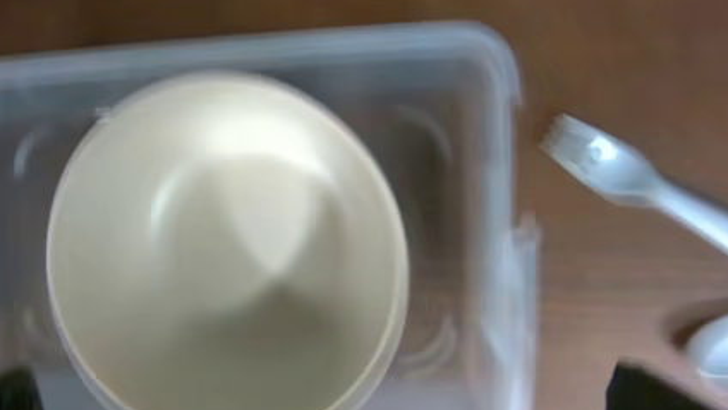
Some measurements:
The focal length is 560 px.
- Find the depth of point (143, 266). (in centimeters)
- 29.9 cm
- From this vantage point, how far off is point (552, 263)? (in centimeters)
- 30.7 cm
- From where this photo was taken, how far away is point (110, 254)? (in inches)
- 11.2 in
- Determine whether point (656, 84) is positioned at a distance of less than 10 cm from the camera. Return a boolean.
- false
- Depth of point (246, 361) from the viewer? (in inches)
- 11.4 in
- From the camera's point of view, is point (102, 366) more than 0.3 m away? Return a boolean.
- false
